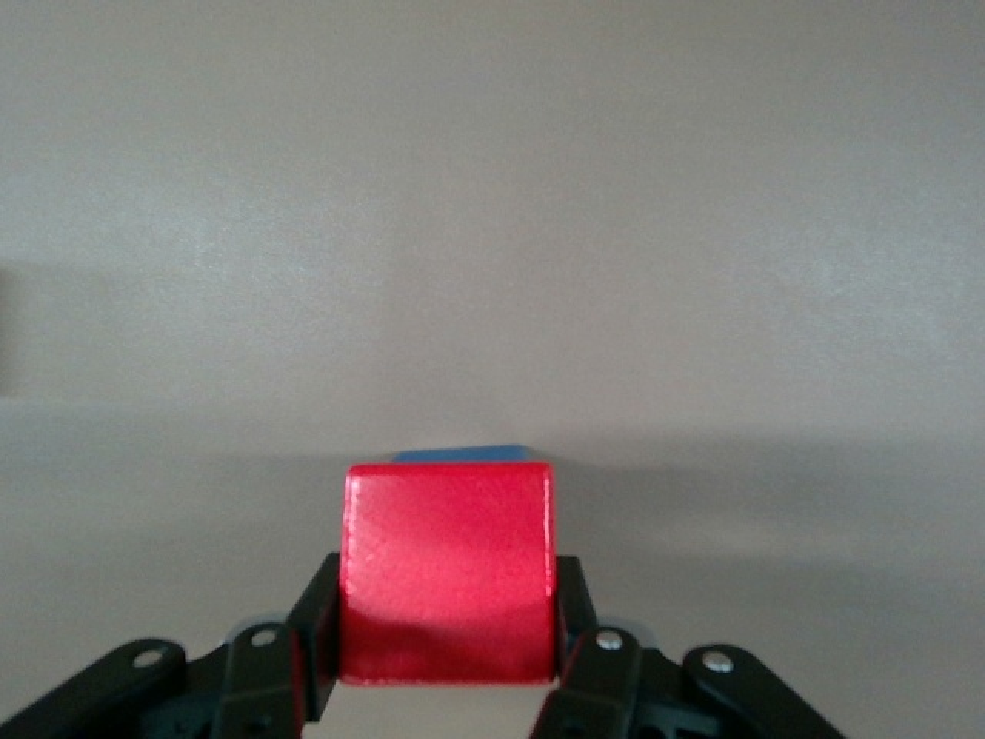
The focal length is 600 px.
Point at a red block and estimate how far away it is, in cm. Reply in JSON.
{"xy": [447, 573], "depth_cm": 13.4}
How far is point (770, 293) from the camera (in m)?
0.230
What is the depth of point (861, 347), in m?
0.230
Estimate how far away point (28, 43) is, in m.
0.234
